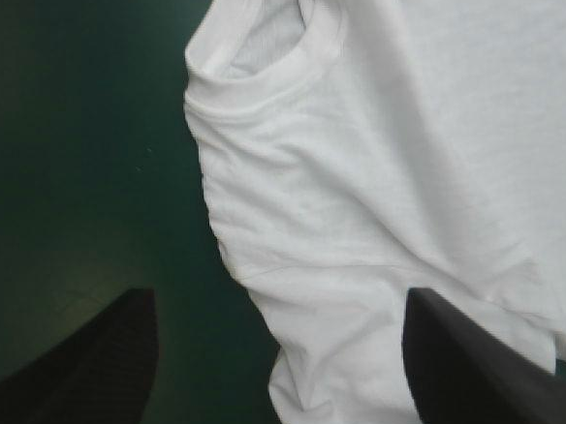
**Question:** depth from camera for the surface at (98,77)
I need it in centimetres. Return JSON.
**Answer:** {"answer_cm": 29.3}

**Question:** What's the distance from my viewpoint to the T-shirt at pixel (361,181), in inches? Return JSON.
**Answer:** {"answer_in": 11.2}

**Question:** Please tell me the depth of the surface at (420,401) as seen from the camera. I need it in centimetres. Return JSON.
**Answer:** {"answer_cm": 11.0}

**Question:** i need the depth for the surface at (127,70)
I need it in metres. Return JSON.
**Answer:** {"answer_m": 0.293}

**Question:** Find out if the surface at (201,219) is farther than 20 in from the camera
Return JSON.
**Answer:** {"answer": false}

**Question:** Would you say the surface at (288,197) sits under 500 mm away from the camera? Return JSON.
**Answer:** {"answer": true}

